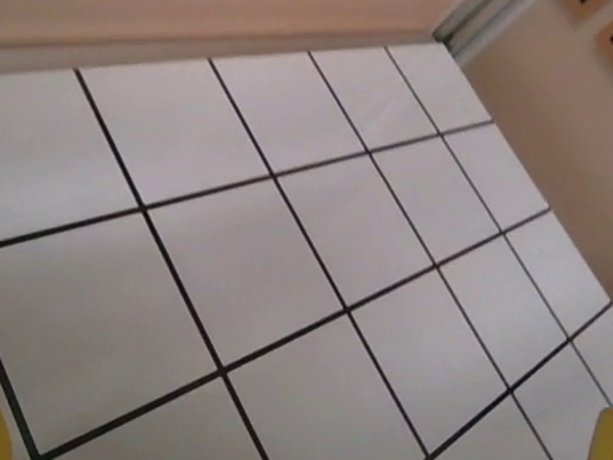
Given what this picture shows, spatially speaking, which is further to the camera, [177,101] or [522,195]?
[522,195]

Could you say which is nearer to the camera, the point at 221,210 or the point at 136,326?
the point at 136,326

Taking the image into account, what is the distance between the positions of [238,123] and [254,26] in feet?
0.326

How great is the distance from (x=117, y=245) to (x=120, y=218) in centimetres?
1.7

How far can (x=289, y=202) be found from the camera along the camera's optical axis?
417 millimetres

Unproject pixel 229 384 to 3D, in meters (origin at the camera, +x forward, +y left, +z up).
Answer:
(0.333, 0.041, -0.081)

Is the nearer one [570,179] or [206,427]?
[206,427]

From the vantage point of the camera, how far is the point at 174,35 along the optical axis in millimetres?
432

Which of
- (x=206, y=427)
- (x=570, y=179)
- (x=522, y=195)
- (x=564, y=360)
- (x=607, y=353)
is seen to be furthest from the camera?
(x=570, y=179)

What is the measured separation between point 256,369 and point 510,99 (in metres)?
0.461

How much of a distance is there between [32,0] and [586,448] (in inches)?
18.72

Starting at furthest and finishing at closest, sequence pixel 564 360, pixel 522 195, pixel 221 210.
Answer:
1. pixel 522 195
2. pixel 564 360
3. pixel 221 210

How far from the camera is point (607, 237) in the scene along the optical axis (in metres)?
0.630

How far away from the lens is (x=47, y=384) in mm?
282

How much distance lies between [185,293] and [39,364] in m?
0.085

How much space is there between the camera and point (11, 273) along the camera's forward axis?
295 mm

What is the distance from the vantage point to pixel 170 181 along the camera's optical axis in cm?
37.1

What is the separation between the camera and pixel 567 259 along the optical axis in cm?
57.6

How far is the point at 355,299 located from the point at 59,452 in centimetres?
20.0

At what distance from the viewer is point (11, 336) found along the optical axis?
0.283 m

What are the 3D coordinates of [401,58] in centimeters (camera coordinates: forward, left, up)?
(58.1, -8.8, 15.9)

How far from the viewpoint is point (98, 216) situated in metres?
0.334

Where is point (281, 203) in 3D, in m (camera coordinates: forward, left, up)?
(0.413, 0.016, 0.017)
